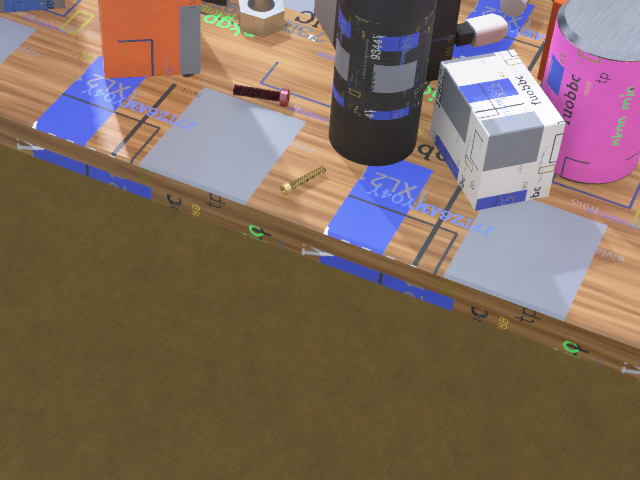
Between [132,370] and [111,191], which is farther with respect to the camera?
[111,191]

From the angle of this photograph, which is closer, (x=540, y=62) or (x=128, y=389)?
(x=540, y=62)

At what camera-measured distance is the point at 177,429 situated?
5.917ft

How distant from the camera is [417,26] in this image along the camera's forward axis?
0.883 m

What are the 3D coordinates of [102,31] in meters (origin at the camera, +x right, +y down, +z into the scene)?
(-0.147, -0.141, 0.975)

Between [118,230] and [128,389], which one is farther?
[118,230]

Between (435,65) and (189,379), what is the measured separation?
93.4 cm

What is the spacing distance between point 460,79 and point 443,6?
79 millimetres

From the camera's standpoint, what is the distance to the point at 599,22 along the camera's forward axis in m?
0.900

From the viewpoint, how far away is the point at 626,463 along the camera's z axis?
1.810m

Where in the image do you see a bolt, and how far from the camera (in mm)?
(301,180), 933 mm

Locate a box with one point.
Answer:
(495, 129)

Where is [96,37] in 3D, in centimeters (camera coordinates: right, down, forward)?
(-16.1, -14.6, 103.7)

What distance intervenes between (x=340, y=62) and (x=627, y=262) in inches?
8.71

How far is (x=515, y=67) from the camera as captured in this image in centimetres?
93.7

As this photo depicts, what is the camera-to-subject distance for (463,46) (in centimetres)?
105.7

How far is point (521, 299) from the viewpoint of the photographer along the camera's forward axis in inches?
34.53

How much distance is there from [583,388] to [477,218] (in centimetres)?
102.0

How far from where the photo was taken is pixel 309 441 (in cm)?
180.3
